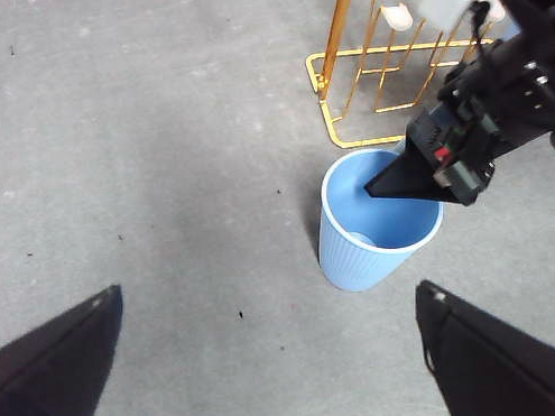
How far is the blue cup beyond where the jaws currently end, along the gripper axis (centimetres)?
27.6 centimetres
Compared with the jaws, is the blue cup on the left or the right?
Right
